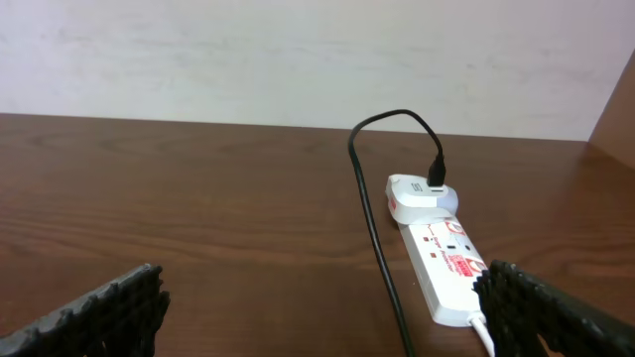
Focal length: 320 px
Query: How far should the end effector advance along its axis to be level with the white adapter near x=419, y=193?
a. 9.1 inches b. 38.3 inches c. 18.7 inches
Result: a
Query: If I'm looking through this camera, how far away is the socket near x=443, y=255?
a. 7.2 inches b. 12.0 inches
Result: b
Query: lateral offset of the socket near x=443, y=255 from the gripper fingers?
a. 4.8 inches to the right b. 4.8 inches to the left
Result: a
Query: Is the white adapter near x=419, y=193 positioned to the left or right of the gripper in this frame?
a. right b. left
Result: a
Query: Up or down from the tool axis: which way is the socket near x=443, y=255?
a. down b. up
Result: a
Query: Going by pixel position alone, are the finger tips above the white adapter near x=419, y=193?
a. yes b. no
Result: b
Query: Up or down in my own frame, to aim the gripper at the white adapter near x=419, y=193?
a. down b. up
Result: a
